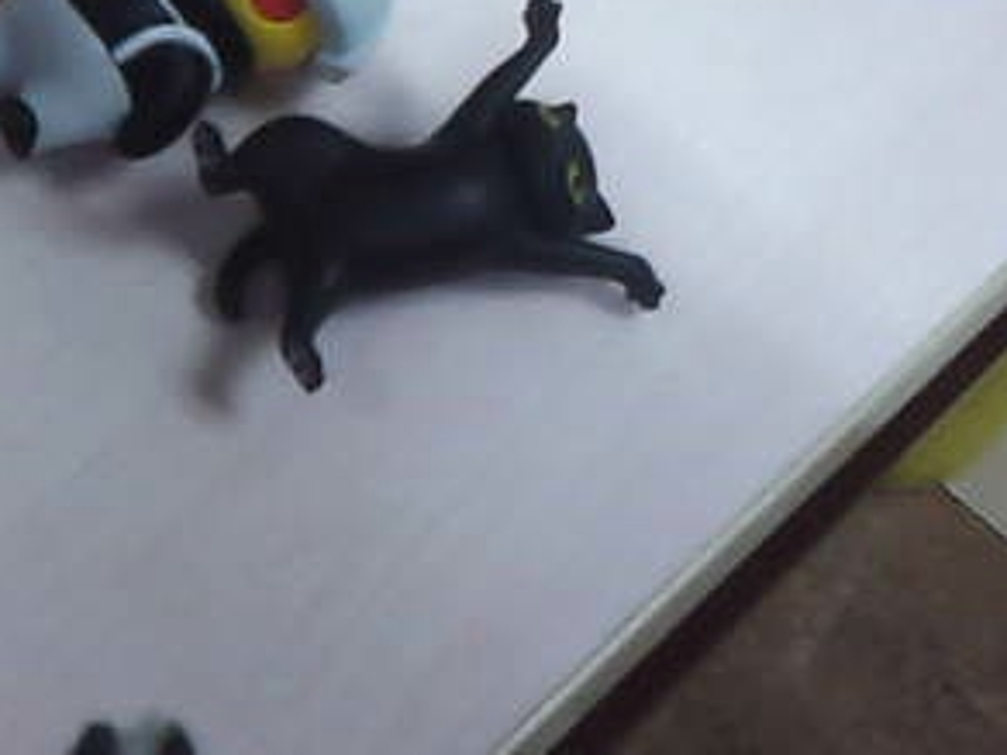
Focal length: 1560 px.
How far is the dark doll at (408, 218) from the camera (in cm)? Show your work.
Physical size ≈ 5.1 cm
Edge pixels: (215, 289), (588, 153)
Apparent size = √((588 - 215)² + (289 - 153)²) = 397 px
Distance from the camera = focal length × physical size / apparent size = 1560 × 5.1 / 397 = 20.0 cm
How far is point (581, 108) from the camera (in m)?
0.227
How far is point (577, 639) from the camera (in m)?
0.176
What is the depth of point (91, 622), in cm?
17.3
